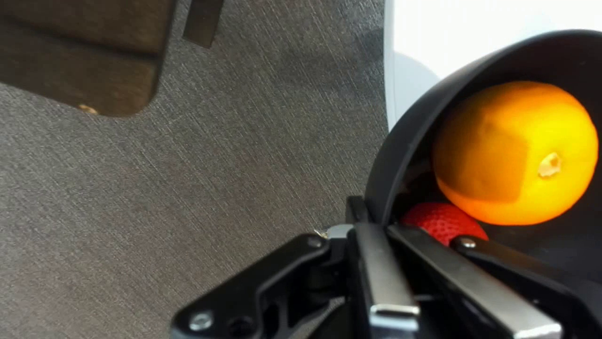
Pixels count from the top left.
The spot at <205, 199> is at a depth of 109 centimeters.
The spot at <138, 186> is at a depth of 105 centimeters.
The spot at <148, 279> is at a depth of 118 centimeters.
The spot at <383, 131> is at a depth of 107 centimeters.
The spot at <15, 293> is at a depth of 115 centimeters.
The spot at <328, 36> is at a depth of 94 centimeters.
